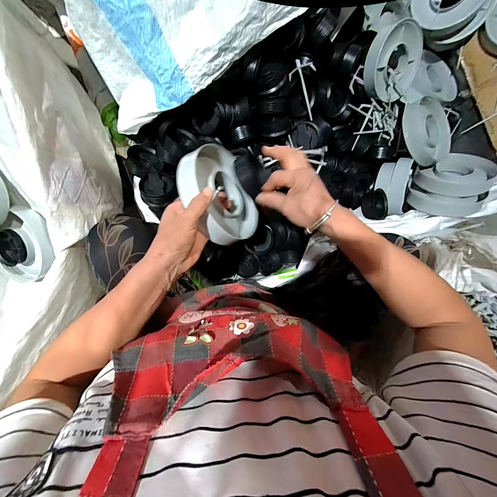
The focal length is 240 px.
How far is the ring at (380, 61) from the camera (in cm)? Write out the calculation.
Endpoints: (410, 18), (377, 99)
Actual size ≈ 21.2 cm
Apparent size = √((410 - 377)² + (99 - 18)²) = 87 px
Depth = focal length · actual size / apparent size = 240 · 21.2 / 87 = 58.5 cm
